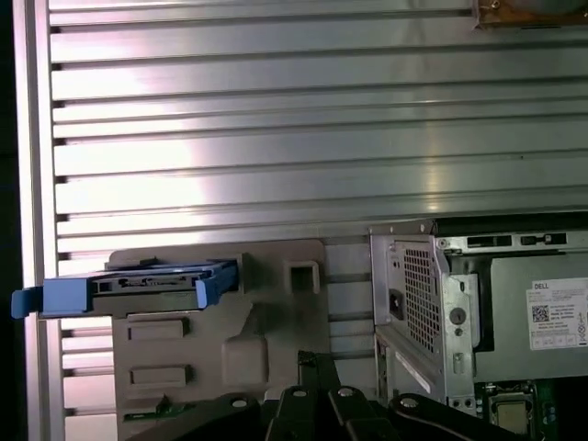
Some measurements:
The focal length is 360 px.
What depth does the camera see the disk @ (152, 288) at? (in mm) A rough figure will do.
220 millimetres
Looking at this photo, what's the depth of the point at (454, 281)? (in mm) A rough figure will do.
207 millimetres
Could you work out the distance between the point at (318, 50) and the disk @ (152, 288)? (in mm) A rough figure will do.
302 millimetres
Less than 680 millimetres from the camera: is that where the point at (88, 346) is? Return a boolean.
true
